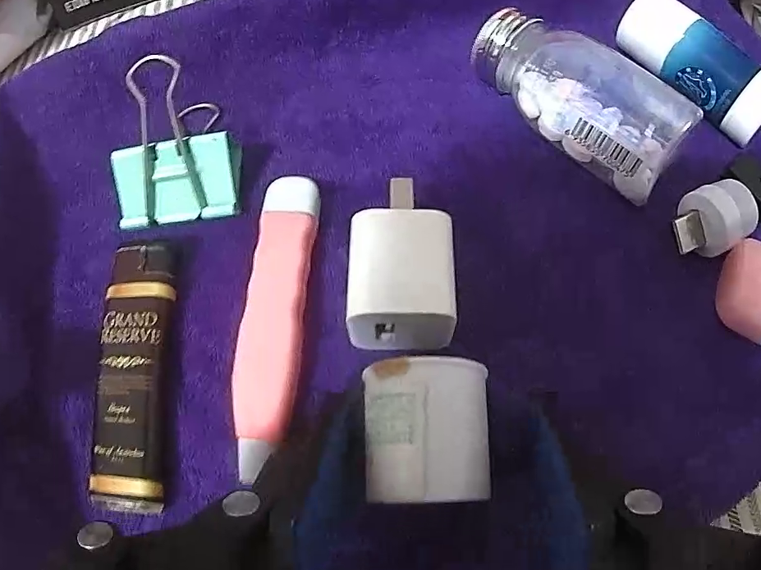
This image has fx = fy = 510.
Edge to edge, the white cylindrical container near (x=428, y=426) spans 0.026 meters.
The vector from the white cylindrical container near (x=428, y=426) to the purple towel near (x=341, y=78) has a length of 0.139 meters.
